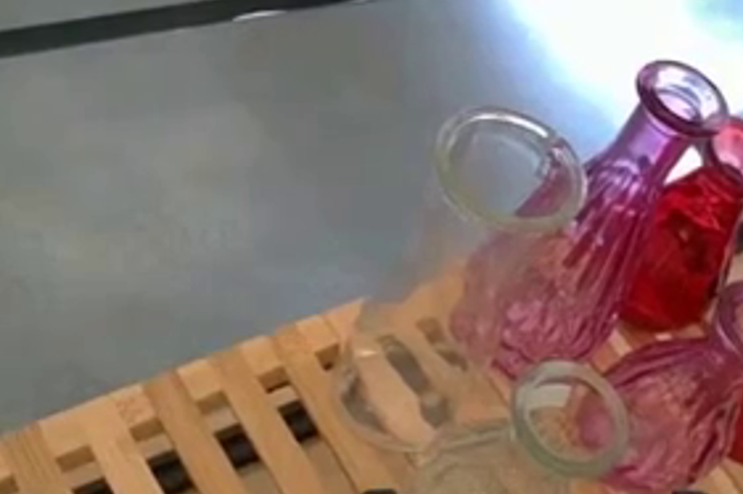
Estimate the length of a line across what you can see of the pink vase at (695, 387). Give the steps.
Physical span ≈ 4.8 cm
Edges: (662, 342), (731, 436)
Apparent span = √((731 − 662)² + (436 − 342)²) = 117 px
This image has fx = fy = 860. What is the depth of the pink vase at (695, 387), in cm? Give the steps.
Depth = focal length × physical span / apparent span = 860 × 4.8 / 117 = 35.3 cm
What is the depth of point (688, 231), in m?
0.38
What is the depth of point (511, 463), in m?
0.28
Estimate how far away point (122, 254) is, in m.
1.57
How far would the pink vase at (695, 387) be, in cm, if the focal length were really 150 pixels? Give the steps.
Depth = focal length × physical span / apparent span = 150 × 4.8 / 117 = 6.2 cm
